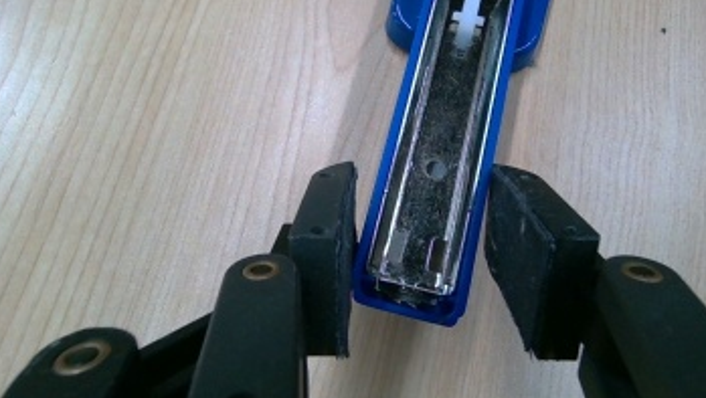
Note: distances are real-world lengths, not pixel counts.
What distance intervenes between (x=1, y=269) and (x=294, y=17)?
0.12 meters

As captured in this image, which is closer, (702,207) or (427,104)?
(427,104)

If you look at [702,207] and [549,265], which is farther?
[702,207]

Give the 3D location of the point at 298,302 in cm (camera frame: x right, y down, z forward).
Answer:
(-0.8, 1.5, 6.5)

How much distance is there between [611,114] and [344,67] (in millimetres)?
87

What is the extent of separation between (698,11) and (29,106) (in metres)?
0.23

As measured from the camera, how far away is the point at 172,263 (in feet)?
0.44

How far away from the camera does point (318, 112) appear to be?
142 mm

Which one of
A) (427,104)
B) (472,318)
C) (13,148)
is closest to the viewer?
(427,104)

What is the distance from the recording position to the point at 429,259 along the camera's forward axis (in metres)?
0.10

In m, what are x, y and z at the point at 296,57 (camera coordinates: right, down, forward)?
(-0.019, -0.047, 0.147)

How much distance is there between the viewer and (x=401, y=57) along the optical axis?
14.5 centimetres

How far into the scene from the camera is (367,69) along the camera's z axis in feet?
0.47

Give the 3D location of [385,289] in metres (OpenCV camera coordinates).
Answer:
(0.007, 0.019, 0.094)

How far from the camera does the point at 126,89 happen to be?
0.15 m

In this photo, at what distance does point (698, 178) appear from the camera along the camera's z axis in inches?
5.04

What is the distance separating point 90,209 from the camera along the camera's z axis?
139 millimetres

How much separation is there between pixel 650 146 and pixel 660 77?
25 millimetres

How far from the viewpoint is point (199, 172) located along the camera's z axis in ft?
0.46

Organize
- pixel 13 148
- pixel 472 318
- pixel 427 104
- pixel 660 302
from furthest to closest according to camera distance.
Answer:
pixel 13 148, pixel 472 318, pixel 427 104, pixel 660 302

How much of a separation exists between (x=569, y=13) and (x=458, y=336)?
0.11 meters

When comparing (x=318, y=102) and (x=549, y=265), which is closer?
(x=549, y=265)

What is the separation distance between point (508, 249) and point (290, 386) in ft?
0.18
